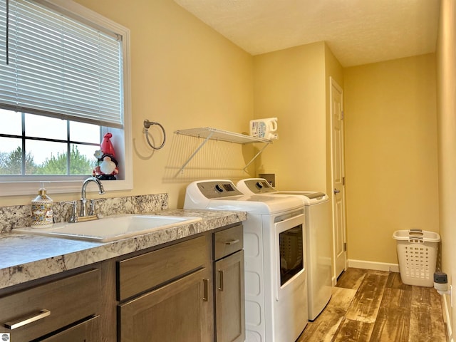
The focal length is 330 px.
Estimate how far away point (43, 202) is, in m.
1.388
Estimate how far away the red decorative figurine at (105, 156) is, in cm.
181.8
